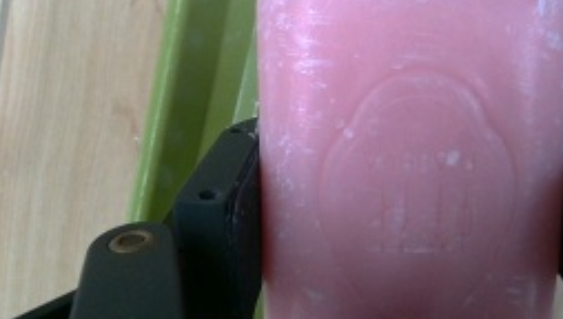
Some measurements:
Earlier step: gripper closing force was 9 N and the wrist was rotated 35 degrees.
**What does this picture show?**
It shows a close-up of a smooth pink block with an embossed design, with a black gripper finger beside it and something green behind.

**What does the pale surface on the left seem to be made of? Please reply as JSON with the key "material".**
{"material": "wood or a wood-like material"}

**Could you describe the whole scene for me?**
A pink block that looks like a bar of soap fills much of the right side, with a raised outline and faint marks on its face. A black gripper finger sits against its left side. Behind them are a green object with a raised edge and a pale, wood-like surface.

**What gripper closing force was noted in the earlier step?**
9 N

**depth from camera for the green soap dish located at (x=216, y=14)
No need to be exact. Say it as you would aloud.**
five inches

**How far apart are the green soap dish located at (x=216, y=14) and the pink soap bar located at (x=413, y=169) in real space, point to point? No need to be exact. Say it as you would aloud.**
four inches

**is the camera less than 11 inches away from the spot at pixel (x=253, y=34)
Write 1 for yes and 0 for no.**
1

